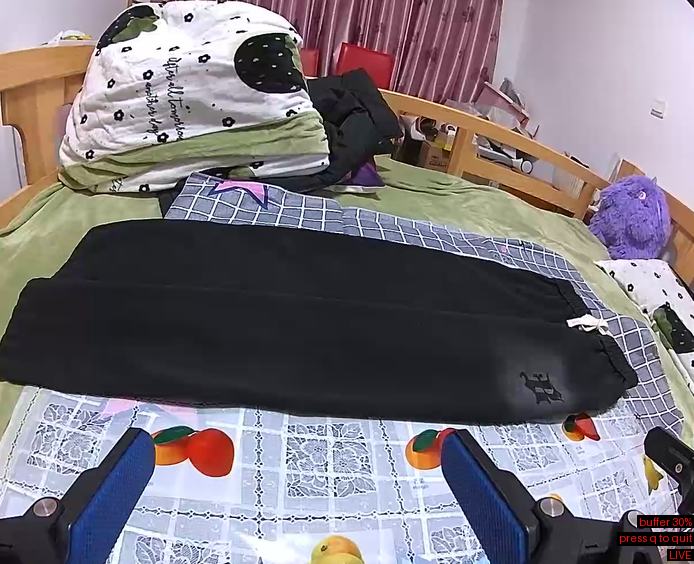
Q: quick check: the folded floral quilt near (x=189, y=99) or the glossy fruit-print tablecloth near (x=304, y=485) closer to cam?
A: the glossy fruit-print tablecloth
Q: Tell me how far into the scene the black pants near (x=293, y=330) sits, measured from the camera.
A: 39.1cm
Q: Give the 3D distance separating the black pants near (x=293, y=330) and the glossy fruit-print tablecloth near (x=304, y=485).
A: 17.6cm
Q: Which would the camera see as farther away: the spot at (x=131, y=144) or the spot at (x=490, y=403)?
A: the spot at (x=131, y=144)
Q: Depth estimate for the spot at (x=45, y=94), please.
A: 52.0cm
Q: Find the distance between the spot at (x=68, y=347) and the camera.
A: 29.2cm
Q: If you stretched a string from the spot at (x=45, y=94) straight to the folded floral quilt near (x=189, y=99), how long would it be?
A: 38.3cm
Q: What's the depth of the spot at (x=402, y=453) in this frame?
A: 31.3cm
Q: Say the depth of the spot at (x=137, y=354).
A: 31.5cm
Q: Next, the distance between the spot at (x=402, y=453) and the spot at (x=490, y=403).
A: 13.5cm
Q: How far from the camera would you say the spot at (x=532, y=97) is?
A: 196.1cm
